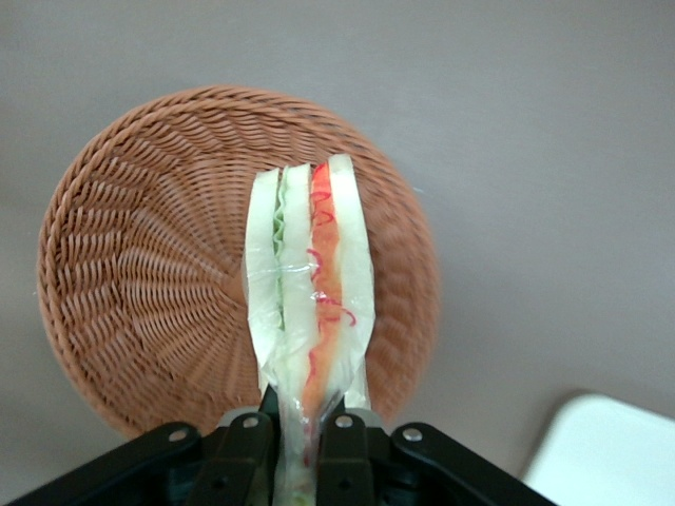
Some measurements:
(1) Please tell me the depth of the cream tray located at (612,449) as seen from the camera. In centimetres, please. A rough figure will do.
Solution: The depth is 37cm.
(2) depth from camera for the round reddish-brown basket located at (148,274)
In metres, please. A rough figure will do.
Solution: 0.34m from the camera.
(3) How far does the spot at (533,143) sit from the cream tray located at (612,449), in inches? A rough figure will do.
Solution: Roughly 11in in a straight line.
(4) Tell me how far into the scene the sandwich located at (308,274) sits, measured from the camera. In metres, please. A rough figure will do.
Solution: 0.15m.
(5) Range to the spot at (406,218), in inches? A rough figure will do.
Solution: Depth: 11in.
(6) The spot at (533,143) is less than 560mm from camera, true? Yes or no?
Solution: Yes
